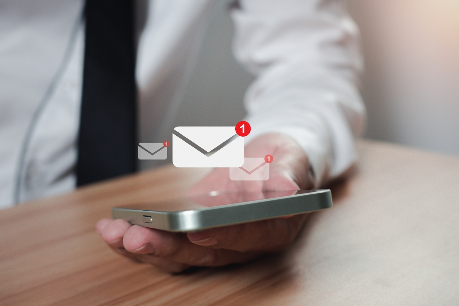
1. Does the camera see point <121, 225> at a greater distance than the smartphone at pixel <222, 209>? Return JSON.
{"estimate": true}
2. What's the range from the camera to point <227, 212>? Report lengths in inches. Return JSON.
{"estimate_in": 12.5}
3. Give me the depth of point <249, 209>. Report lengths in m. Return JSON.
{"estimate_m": 0.323}
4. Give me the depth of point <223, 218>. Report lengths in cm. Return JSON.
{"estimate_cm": 31.7}
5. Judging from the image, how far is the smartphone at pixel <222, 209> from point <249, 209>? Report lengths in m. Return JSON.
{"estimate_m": 0.017}
